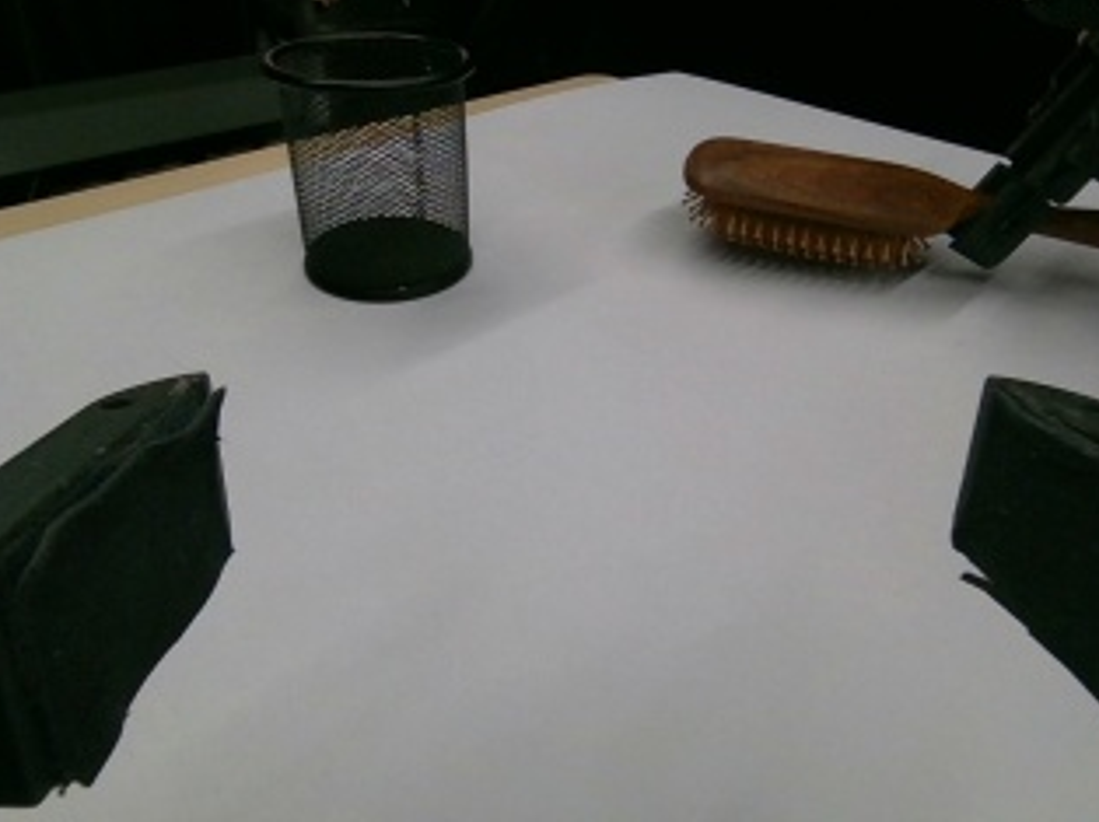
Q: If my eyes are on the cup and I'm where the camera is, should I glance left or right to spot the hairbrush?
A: right
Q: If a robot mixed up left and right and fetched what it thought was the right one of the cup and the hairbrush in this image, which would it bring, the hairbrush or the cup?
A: the cup
